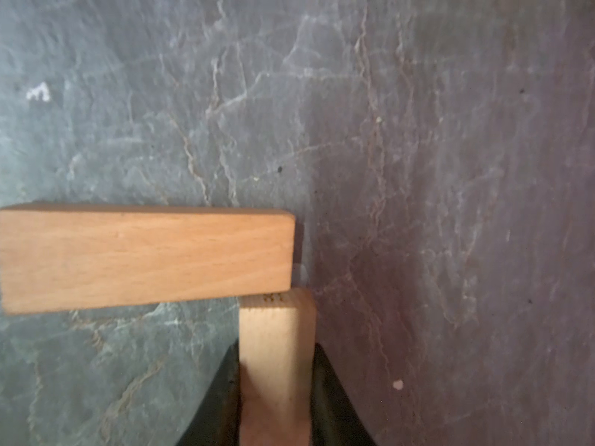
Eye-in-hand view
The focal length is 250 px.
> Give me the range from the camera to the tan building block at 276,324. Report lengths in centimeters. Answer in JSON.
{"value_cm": 8.3}
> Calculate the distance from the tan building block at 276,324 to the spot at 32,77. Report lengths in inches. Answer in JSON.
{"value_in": 3.8}
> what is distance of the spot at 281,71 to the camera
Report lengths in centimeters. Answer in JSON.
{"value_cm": 8.7}
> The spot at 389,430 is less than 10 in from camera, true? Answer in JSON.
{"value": true}
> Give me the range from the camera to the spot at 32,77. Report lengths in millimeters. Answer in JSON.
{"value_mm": 60}
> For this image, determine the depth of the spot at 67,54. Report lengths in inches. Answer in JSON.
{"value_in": 2.4}
